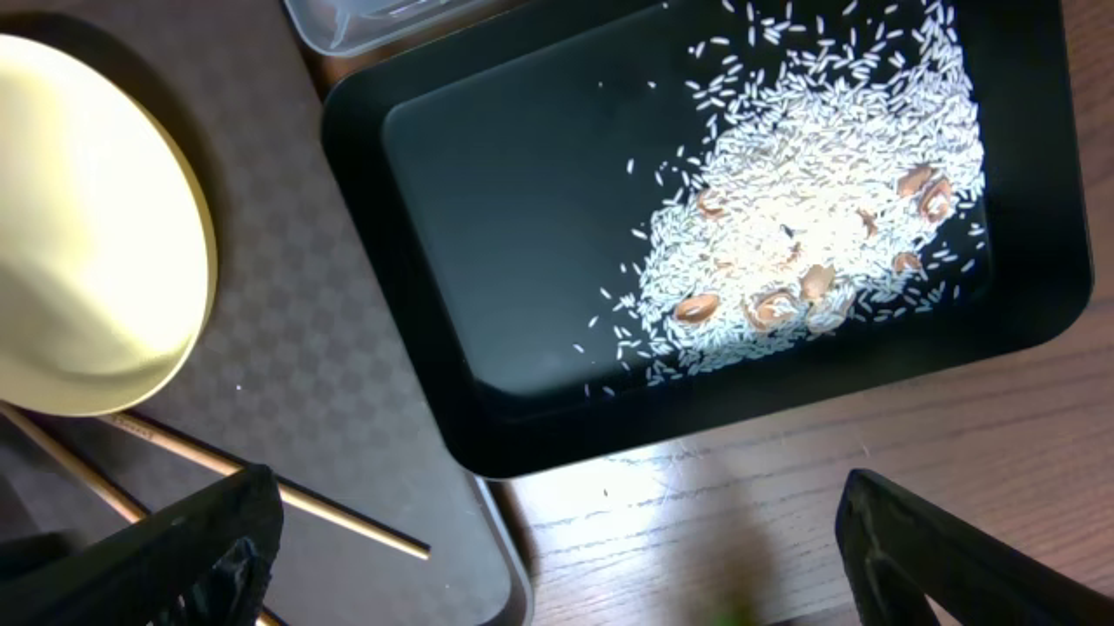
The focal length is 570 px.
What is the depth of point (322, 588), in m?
0.334
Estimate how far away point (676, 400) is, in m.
0.275
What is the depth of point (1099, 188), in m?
0.243
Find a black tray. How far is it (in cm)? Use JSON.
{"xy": [488, 261], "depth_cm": 27.4}
